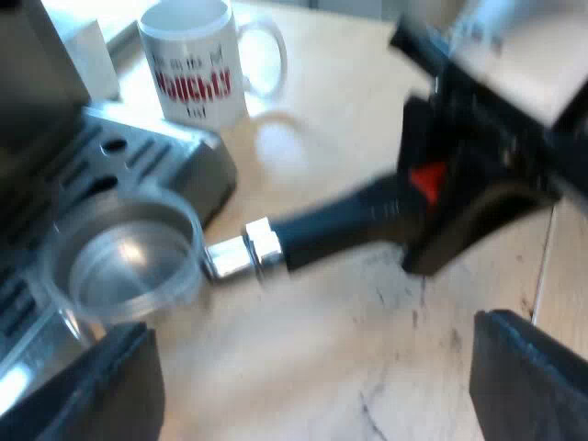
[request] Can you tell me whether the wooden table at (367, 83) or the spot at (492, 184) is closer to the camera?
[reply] Pretty sure it's the spot at (492, 184).
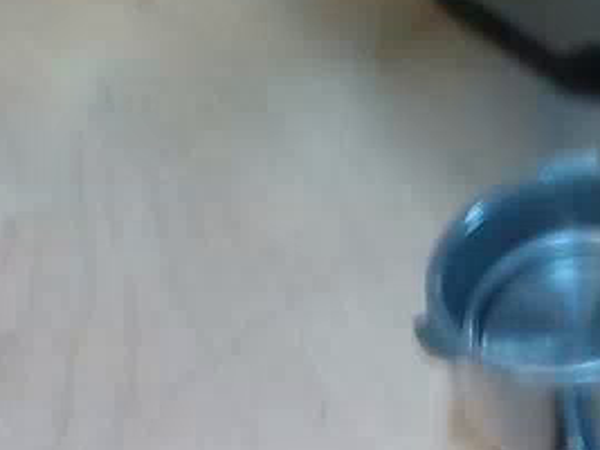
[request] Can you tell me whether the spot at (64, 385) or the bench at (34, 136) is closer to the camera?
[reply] Pretty sure it's the spot at (64, 385).
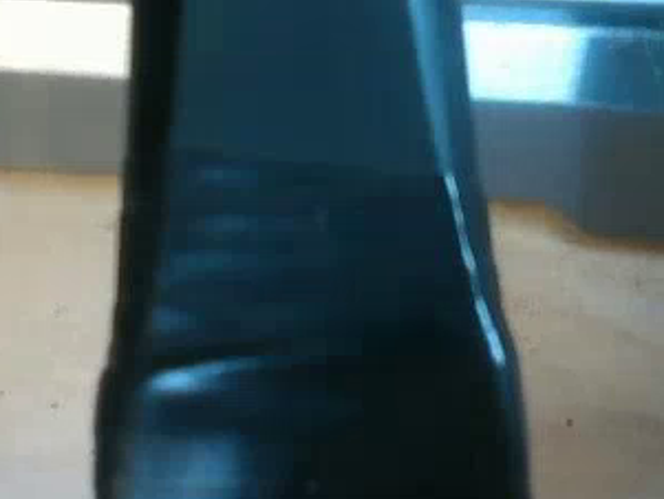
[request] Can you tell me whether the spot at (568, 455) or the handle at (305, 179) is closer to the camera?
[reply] Pretty sure it's the handle at (305, 179).
